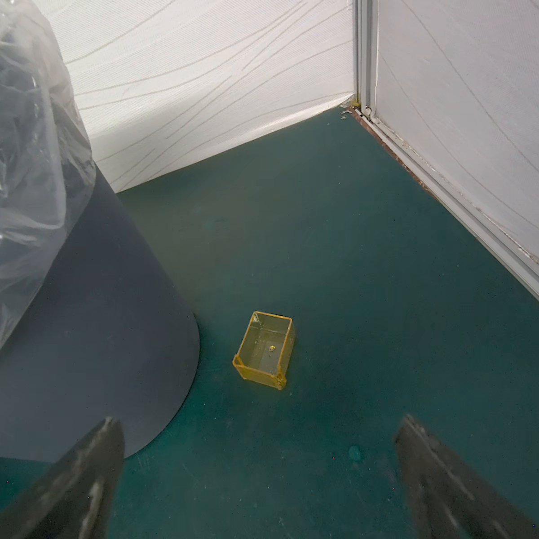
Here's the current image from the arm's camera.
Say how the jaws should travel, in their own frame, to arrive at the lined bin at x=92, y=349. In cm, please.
11.1 centimetres to the left, then 5.1 centimetres down, then 9.3 centimetres forward
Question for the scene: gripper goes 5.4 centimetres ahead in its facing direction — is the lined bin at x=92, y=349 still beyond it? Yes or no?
yes
